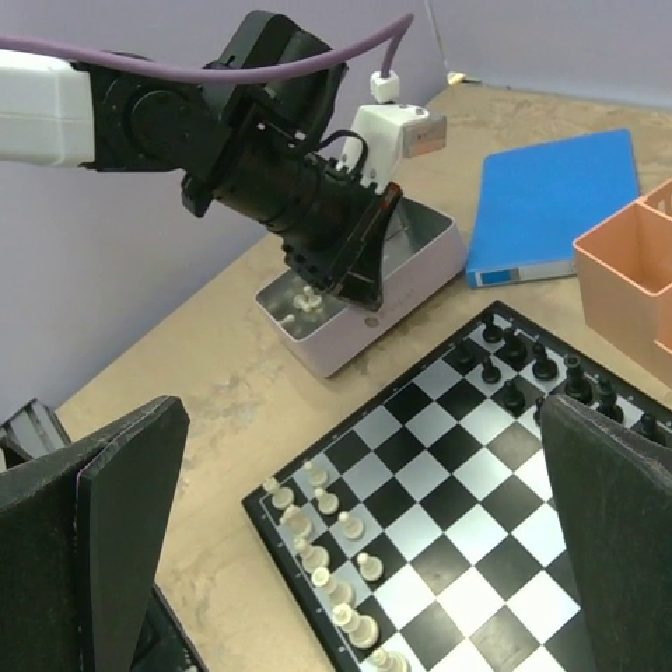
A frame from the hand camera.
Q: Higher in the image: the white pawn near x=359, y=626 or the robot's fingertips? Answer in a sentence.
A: In the image, the robot's fingertips appear higher than the white pawn near x=359, y=626.
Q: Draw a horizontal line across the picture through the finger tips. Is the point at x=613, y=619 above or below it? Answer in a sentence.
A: The point at x=613, y=619 appears below the finger tips in the picture.
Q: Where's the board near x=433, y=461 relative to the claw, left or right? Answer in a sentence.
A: Horizontally, the board near x=433, y=461 is offset from the gripper to the right.
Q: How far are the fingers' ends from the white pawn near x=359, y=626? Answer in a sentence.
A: Measured at the fingertips, my distance to the white pawn near x=359, y=626 is 27.2 centimetres.
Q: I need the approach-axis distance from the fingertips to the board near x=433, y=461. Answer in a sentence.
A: Only counting the approach direction, the board near x=433, y=461 is forward of the fingertip plane by 13.7 centimetres.
